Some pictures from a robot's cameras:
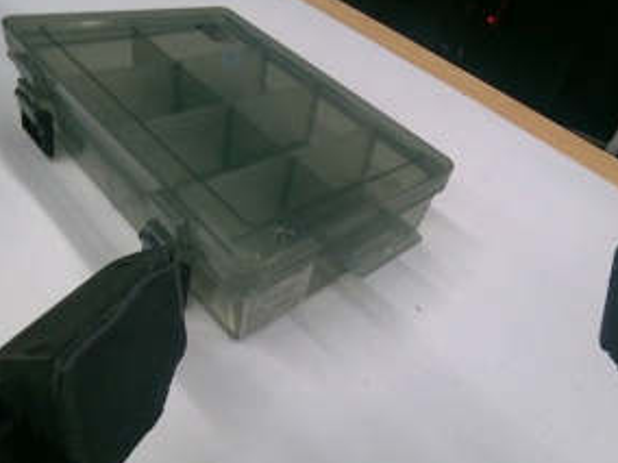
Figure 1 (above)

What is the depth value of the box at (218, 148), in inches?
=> 10.1
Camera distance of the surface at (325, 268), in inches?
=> 8.2
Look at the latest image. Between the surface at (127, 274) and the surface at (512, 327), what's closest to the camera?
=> surface at (127, 274)
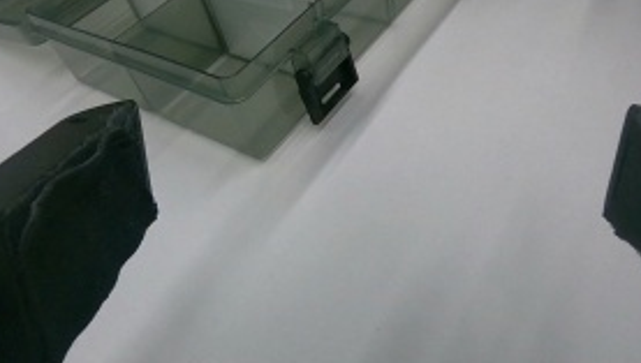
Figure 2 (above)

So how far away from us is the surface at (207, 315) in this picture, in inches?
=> 6.1
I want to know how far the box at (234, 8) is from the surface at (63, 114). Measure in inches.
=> 3.9
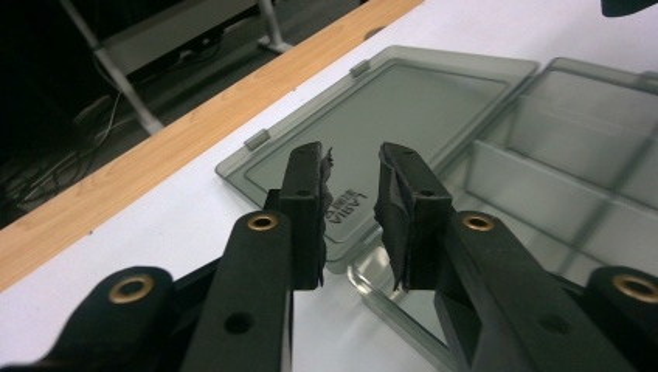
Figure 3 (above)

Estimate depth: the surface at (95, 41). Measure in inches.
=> 47.9
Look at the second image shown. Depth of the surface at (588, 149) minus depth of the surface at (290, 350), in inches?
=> 0.9
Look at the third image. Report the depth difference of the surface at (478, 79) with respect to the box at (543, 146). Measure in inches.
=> 3.1
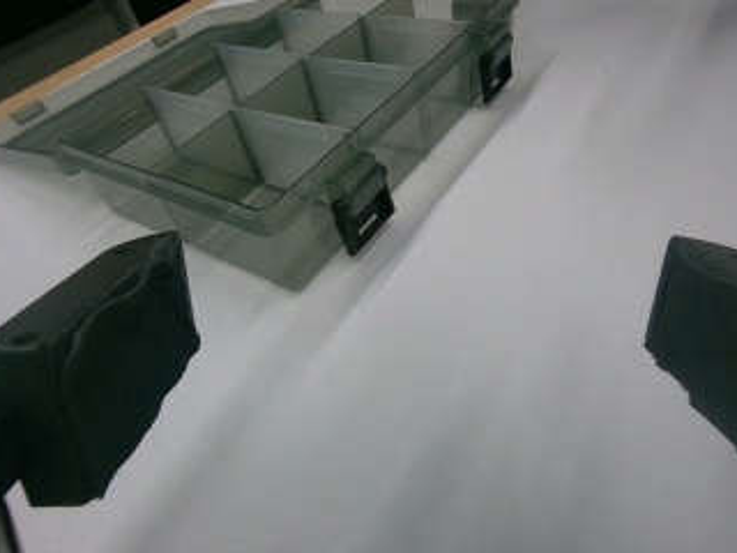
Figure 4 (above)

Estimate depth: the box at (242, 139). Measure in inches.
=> 8.7
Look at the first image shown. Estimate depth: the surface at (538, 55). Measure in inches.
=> 64.0
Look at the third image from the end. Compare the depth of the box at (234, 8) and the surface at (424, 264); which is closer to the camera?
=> surface at (424, 264)
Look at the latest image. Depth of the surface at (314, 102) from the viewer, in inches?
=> 9.9
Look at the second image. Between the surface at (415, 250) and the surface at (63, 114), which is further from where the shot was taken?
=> surface at (63, 114)
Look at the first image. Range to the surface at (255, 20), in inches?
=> 17.2
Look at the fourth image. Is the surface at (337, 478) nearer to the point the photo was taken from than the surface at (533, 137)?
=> yes
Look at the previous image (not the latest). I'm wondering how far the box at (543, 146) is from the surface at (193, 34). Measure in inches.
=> 64.8
